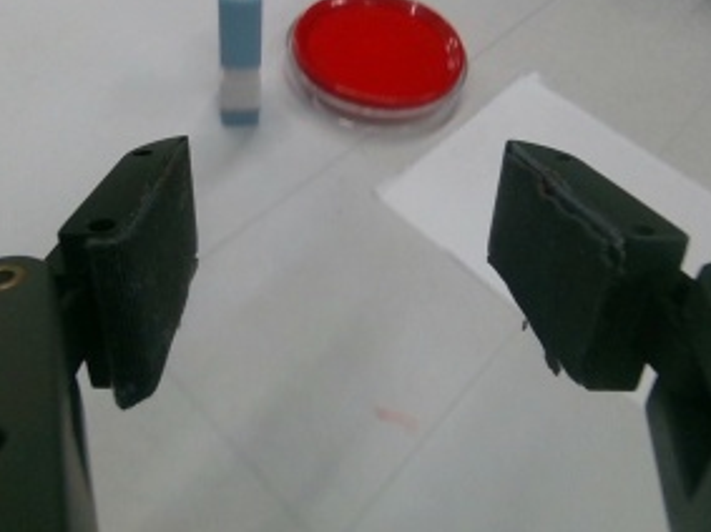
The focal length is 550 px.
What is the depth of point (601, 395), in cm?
17.4
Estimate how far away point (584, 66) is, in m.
0.263
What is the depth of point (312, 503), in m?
0.150
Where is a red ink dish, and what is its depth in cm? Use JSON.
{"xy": [378, 51], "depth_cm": 23.7}
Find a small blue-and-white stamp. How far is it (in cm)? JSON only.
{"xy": [239, 41], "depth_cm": 19.0}
